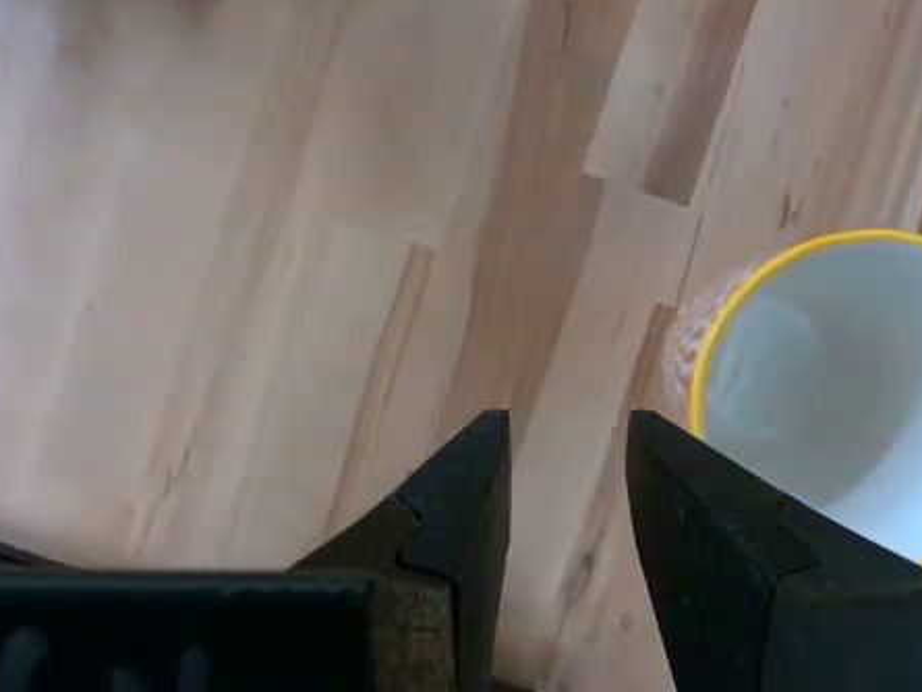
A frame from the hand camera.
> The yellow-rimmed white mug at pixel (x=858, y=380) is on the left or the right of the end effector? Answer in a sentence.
Relative to the end effector, the yellow-rimmed white mug at pixel (x=858, y=380) falls on the right.
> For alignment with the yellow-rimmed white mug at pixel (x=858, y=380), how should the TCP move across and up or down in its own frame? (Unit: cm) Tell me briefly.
Go 12.4 centimetres to the right and 5.5 centimetres down.
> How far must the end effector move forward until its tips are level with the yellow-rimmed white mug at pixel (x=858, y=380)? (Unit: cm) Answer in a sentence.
In the gripper's forward direction, the gap from the tips to the yellow-rimmed white mug at pixel (x=858, y=380) measures 14.4 centimetres.
